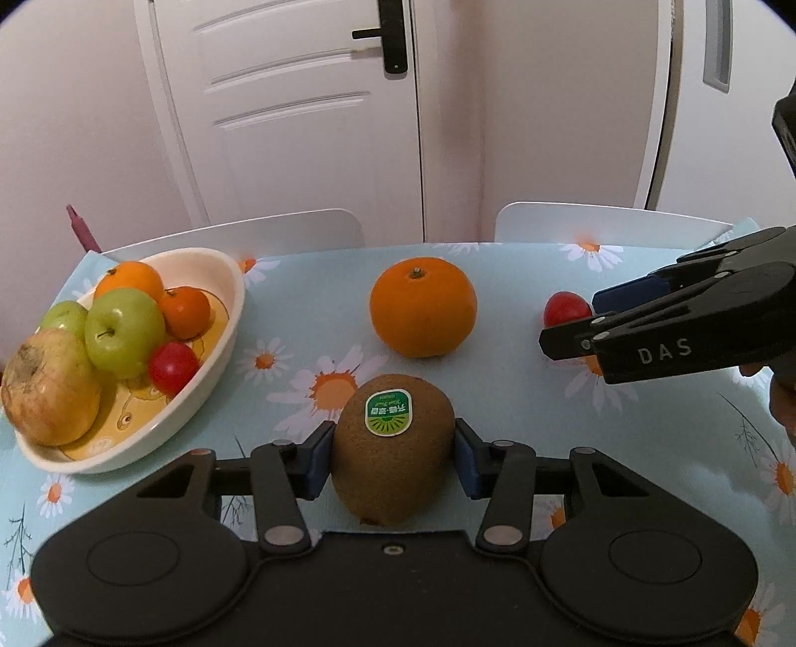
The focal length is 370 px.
Between the kiwi and the bowl, the one that comes first in depth is the kiwi.
To fit around the large orange at pixel (424,304), the fingers should spread six centimetres.
Measured from the camera, the large orange at pixel (424,304) is eighteen centimetres away.
